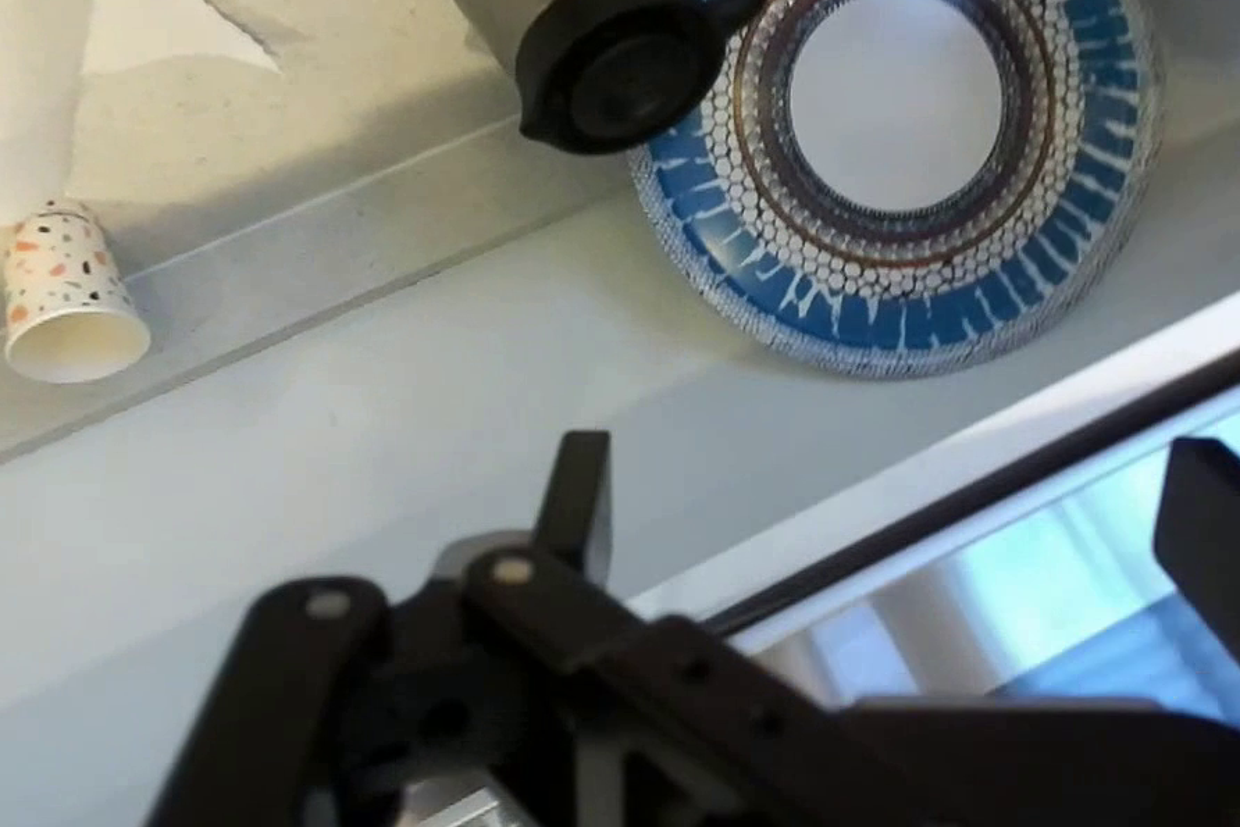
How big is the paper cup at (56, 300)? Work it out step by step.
Actual span ≈ 11.7 cm
Endpoints: (20, 224), (94, 378)
Span in the image = sqrt((94 - 20)^2 + (378 - 224)^2) = 171 px
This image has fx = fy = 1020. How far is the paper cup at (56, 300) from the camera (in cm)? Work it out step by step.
Distance from the camera = focal length * actual span / span in the image = 1020 * 11.7 / 171 = 69.8 cm
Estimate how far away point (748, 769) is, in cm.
7.8
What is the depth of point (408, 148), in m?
0.85
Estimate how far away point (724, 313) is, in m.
0.77
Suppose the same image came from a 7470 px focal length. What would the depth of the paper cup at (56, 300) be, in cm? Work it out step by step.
Distance from the camera = focal length * actual span / span in the image = 7470 * 11.7 / 171 = 511.1 cm
